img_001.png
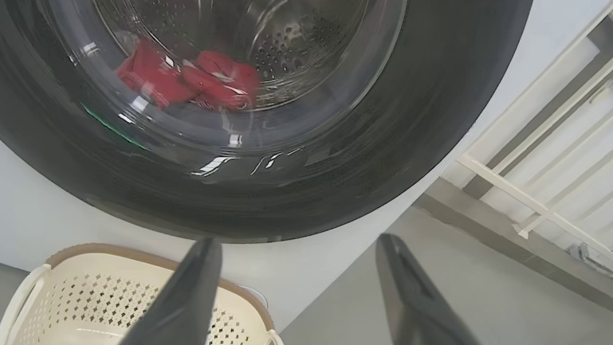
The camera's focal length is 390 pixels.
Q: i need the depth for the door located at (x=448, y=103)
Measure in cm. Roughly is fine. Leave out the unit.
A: 36
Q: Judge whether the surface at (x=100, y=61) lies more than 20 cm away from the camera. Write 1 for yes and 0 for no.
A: 1
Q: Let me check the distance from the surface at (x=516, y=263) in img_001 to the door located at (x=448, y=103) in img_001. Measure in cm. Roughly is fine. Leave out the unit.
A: 167
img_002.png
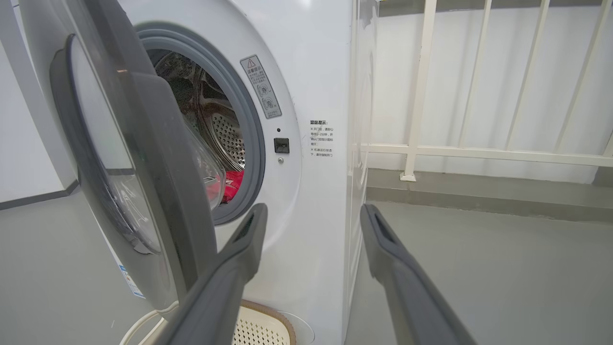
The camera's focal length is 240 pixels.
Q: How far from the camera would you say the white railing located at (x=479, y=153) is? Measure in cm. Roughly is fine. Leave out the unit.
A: 105
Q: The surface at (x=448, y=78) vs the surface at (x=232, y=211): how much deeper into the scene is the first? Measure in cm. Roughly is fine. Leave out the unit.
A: 62
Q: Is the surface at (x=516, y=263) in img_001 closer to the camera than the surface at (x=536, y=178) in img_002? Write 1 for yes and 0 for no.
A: 0
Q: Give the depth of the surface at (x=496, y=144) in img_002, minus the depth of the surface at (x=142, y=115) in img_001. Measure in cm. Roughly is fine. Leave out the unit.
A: 66
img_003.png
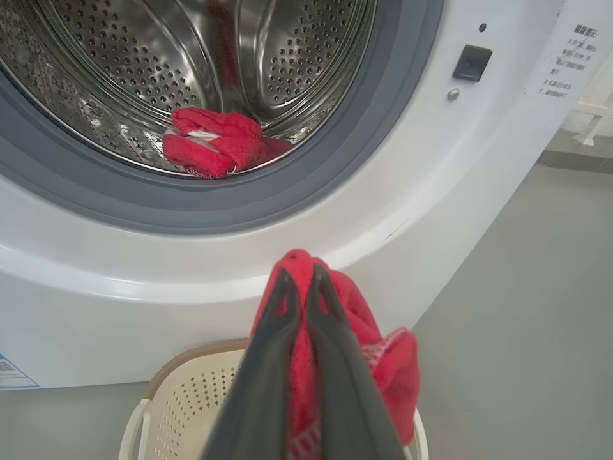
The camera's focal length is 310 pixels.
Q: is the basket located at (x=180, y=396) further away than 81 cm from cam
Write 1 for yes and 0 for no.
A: 0
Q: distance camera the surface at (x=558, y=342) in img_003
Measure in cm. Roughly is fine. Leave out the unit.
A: 64
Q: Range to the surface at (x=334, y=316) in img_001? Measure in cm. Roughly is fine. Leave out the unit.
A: 81
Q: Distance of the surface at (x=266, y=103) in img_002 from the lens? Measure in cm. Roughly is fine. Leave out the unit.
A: 32
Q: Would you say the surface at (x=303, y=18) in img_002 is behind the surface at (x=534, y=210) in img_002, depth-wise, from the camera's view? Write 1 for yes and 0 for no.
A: 0
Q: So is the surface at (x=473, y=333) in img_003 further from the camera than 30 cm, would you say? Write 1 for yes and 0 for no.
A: 1
